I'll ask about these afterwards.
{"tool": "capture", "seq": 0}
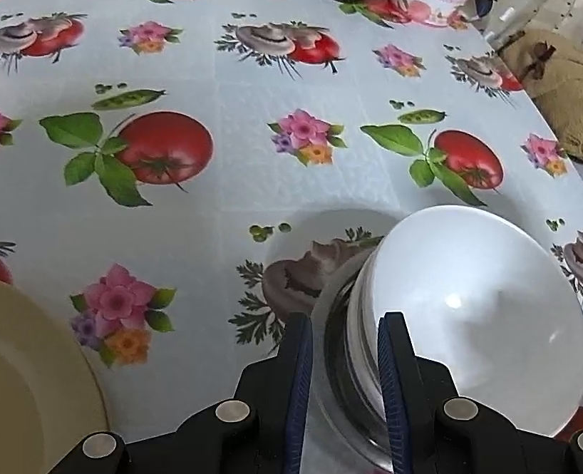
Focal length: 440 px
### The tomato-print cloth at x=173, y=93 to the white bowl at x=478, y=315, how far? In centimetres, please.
26

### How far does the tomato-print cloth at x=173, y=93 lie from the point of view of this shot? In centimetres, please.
31

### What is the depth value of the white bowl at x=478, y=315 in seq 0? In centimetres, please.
18

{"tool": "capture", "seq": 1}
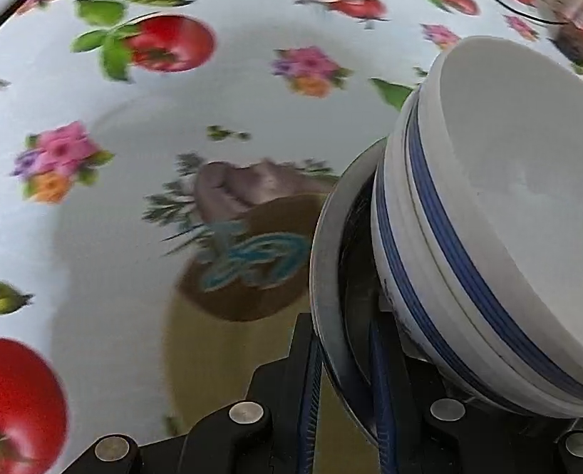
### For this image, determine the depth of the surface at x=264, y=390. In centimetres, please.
9

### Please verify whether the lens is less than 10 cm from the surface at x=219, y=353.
No

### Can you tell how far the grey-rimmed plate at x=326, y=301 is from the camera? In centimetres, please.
11

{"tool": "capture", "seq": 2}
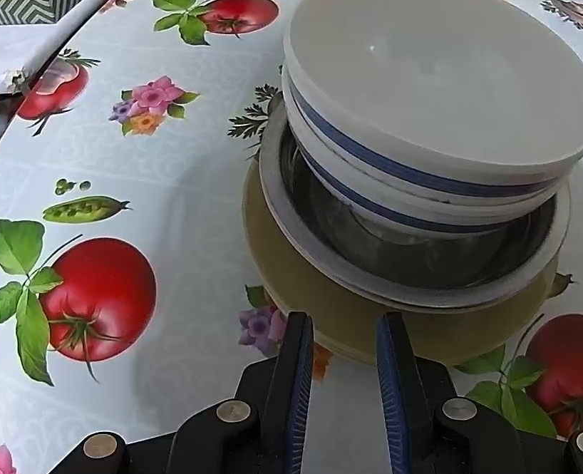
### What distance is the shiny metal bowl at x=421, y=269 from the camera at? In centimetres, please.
15

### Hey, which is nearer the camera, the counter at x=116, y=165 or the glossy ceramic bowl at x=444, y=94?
glossy ceramic bowl

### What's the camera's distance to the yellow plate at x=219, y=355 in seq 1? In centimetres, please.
17

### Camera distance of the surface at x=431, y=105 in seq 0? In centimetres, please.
38

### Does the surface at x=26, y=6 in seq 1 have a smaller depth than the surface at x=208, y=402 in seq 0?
No

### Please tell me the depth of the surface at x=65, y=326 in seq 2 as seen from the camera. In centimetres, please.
20

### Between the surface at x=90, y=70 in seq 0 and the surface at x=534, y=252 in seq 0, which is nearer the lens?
surface at x=534, y=252 in seq 0

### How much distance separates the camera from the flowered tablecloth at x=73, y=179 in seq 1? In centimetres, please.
22

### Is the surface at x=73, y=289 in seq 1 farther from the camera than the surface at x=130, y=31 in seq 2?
No

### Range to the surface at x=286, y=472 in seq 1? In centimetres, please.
7

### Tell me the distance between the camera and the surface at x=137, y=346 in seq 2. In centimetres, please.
19

